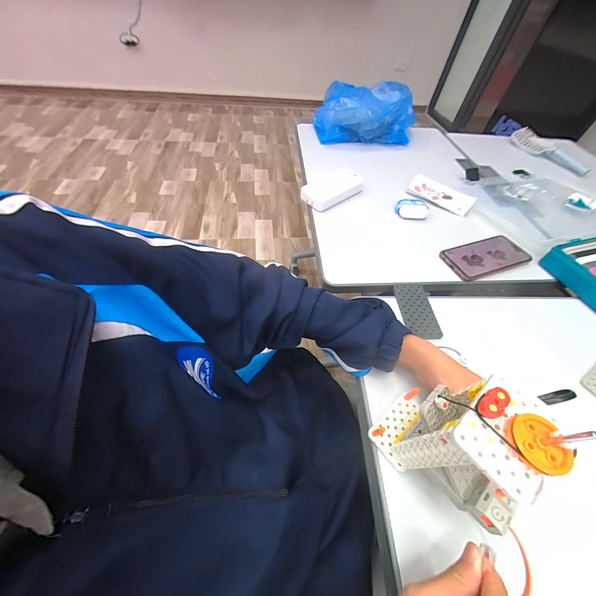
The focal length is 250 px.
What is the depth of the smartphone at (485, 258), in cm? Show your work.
Edges: (439, 254), (532, 259)
True span parallel to the image plane ≈ 17.4 cm
Span in the image = √((532 - 439)² + (259 - 254)²) = 93 px
Distance from the camera = focal length × true span / span in the image = 250 × 17.4 / 93 = 46.8 cm
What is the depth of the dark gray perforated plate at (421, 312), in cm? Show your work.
Edges: (406, 284), (427, 340)
True span parallel to the image plane ≈ 9.5 cm
Span in the image = √((427 - 406)² + (340 - 284)²) = 60 px
Distance from the camera = focal length × true span / span in the image = 250 × 9.5 / 60 = 39.6 cm
